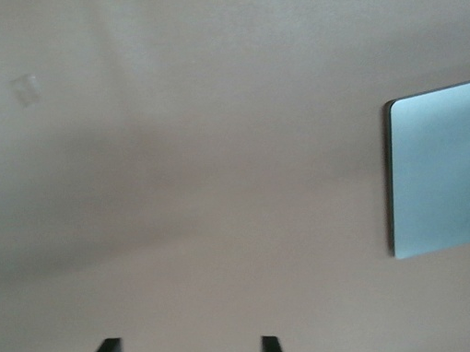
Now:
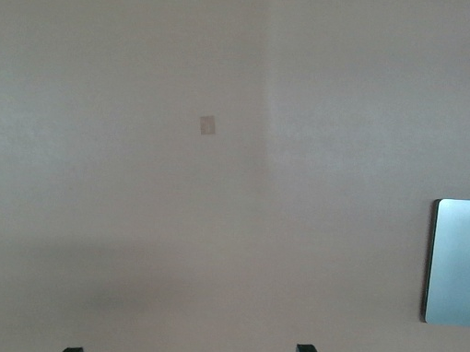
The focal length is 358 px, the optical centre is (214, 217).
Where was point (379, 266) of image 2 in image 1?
[327, 211]
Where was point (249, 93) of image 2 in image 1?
[67, 20]
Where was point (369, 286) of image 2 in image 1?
[319, 237]
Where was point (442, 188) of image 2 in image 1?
[391, 83]
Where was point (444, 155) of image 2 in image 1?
[388, 33]
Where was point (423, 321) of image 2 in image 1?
[393, 256]
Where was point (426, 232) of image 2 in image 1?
[379, 151]
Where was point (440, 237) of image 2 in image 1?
[398, 152]
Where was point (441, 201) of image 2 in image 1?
[394, 104]
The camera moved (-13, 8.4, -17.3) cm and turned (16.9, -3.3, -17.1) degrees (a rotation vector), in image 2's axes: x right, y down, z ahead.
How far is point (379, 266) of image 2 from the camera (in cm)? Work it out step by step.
Match in image 1: (327, 211)
Lens distortion: small
With the camera's turn undone = (327, 211) rotated by (-16.9, 3.3, 17.1) degrees = (337, 359)
Parallax in y = 359 − 266 = 93 px
Pixels from centre = 359 − 217 = 142 px
Depth = (focal length × move down − pixels from centre × move ahead) ÷ parallax = (358 × 8.4 − 142 × (-17.3)) ÷ 93 = (3007.2 − (-2456.6)) ÷ 93 = 5463.8 ÷ 93 = 58.8 cm
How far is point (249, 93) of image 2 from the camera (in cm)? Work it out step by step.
Match in image 1: (67, 20)
Lens distortion: small
With the camera's turn undone = (67, 20) rotated by (-16.9, 3.3, 17.1) degrees = (147, 116)
Parallax in x = 147 − 249 = -102 px
Pixels from centre = 147 − 214 = -67 px
Depth = (focal length × move right − pixels from centre × move ahead) ÷ parallax = (358 × (-13) − (-67) × (-17.3)) ÷ (-102) = (-4654 − 1159.1) ÷ (-102) = -5813.1 ÷ (-102) = 57.0 cm
